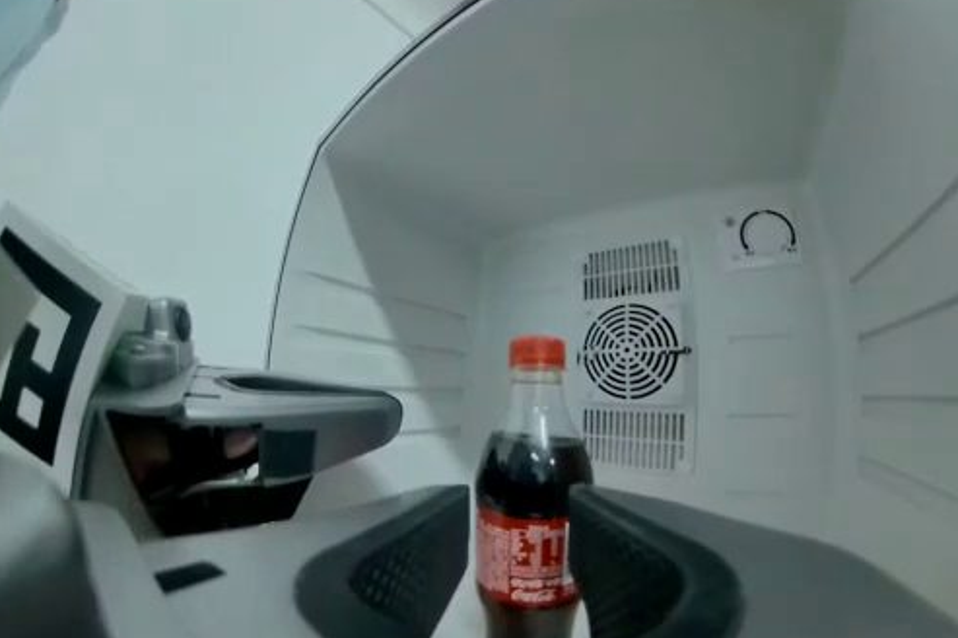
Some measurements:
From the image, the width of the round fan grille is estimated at 82 mm.
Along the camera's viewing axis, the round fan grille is 236 mm out.
